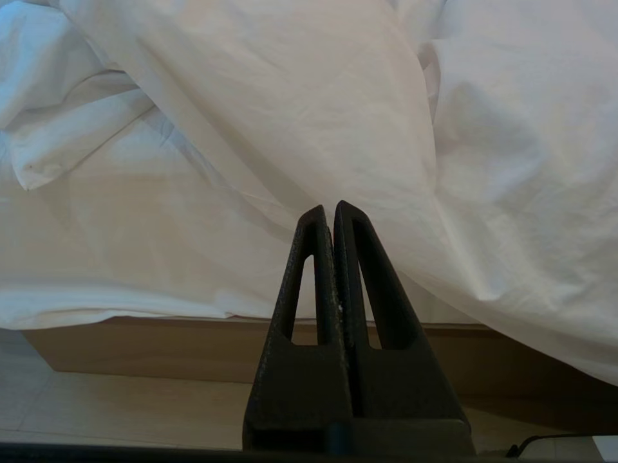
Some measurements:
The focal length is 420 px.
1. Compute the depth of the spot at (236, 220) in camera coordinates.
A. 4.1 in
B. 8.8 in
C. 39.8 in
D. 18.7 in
D.
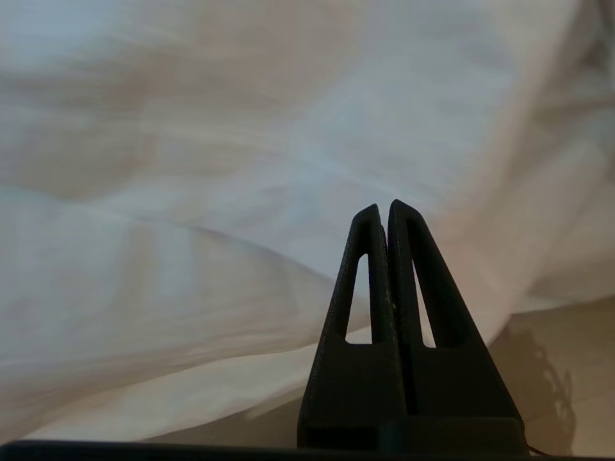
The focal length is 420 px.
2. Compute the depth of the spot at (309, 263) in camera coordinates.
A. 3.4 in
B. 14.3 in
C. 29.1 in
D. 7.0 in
D.
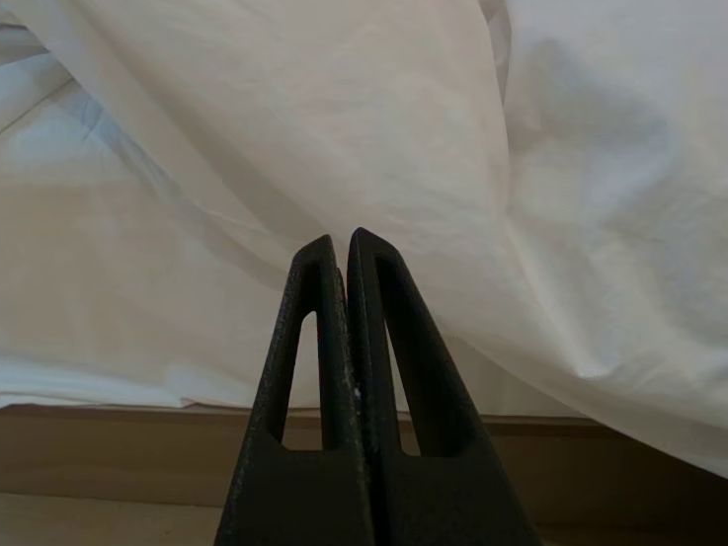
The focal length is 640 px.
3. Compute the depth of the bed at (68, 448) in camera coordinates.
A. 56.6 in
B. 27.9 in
B.
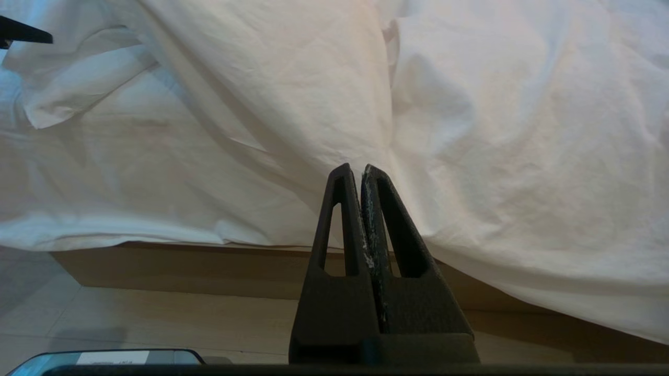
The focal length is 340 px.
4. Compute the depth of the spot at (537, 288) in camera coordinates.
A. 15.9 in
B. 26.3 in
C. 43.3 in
A.
